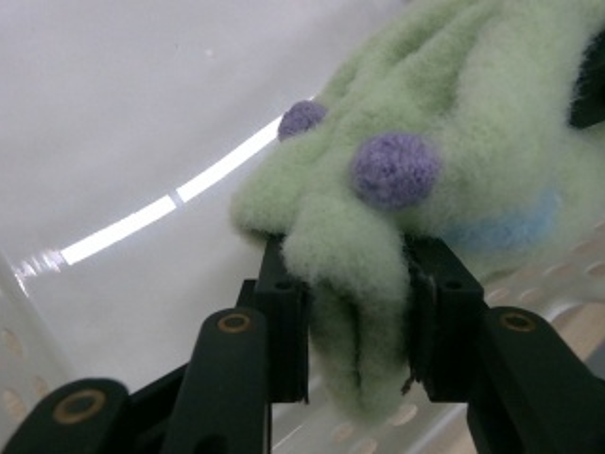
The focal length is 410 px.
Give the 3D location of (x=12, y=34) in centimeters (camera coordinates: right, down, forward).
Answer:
(-10.1, -6.7, 14.4)

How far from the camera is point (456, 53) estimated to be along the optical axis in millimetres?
85

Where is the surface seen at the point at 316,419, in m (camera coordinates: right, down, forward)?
(0.005, 0.064, 0.135)

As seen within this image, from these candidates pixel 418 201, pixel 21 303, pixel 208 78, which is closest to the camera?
pixel 418 201

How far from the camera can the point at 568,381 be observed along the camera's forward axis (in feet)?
0.176

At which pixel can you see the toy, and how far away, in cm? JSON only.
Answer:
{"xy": [362, 284], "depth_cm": 8.0}

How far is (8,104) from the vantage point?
5.49 inches

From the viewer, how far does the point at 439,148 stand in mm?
78

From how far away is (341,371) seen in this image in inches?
3.46

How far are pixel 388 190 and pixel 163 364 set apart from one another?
10.0cm

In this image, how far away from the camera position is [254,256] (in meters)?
0.149

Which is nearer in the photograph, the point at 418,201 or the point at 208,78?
the point at 418,201

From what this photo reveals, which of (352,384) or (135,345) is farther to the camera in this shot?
(135,345)

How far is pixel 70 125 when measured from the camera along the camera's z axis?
0.143m

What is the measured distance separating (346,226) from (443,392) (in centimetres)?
3.6

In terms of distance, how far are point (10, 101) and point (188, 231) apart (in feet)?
0.240

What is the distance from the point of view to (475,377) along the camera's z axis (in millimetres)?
69

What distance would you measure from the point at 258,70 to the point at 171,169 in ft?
0.174
